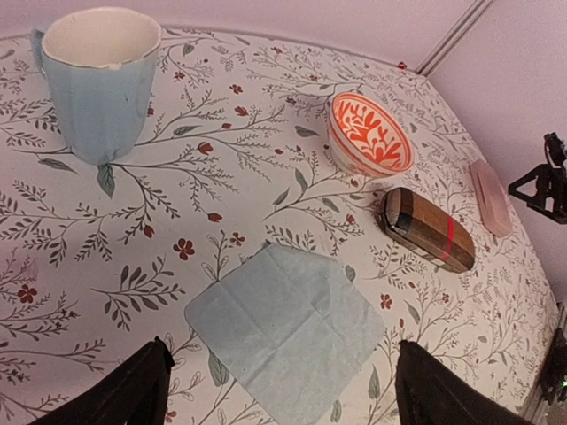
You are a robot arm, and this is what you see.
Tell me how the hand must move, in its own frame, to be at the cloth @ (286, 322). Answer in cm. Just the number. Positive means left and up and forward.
[-0.4, -9.4, 10.5]
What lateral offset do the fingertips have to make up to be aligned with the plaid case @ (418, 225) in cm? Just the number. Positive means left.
-14.8
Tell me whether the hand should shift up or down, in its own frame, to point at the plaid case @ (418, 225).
down
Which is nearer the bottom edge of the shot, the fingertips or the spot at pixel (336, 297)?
the fingertips
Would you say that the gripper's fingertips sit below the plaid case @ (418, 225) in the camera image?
yes
